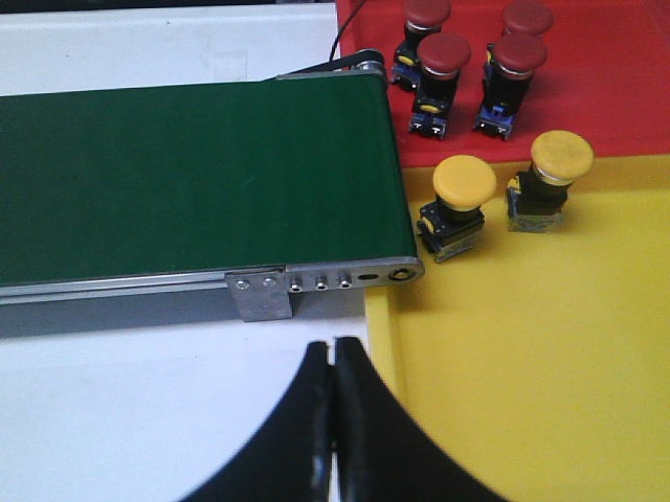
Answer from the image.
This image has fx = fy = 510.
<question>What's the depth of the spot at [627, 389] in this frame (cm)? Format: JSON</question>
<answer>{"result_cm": 32.0}</answer>
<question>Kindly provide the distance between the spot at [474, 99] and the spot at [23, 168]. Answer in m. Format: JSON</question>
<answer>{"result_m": 0.350}</answer>
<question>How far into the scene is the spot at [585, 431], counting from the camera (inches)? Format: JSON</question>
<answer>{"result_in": 12.1}</answer>
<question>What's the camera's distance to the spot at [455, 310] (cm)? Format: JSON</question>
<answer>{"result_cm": 34.9}</answer>
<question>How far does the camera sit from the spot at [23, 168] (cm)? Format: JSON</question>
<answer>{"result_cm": 32.5}</answer>
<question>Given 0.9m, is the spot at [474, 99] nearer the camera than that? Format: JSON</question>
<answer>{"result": true}</answer>
